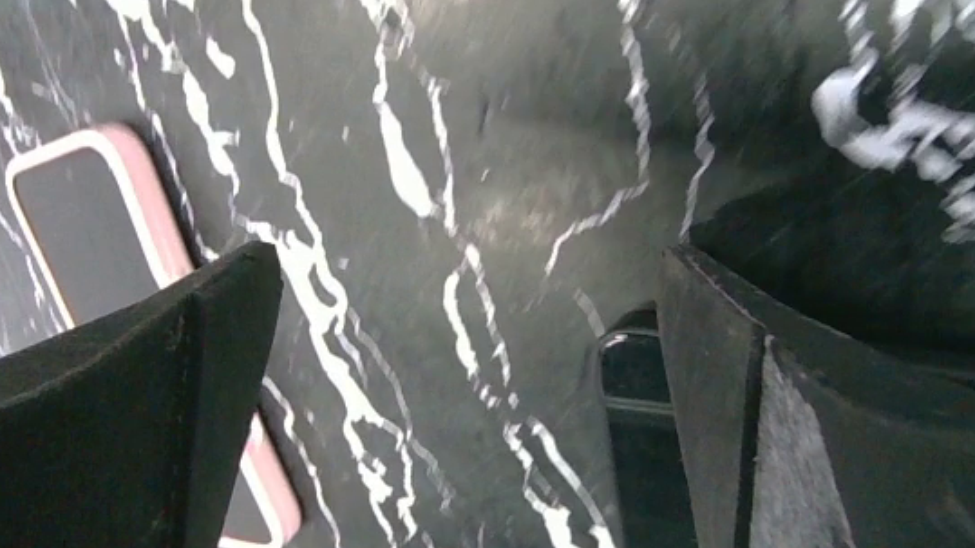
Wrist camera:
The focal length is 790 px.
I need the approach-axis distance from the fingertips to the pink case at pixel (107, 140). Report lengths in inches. Roughly 2.9 in ahead of the tips.
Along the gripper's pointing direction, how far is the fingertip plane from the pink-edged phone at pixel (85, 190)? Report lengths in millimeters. Roughly 71 mm ahead of the tips.
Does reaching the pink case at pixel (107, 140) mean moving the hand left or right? Left for the pink case at pixel (107, 140).
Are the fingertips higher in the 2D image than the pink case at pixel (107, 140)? No.
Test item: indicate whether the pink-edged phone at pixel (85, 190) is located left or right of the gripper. Going by the photo, left.
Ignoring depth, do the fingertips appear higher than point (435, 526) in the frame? Yes.
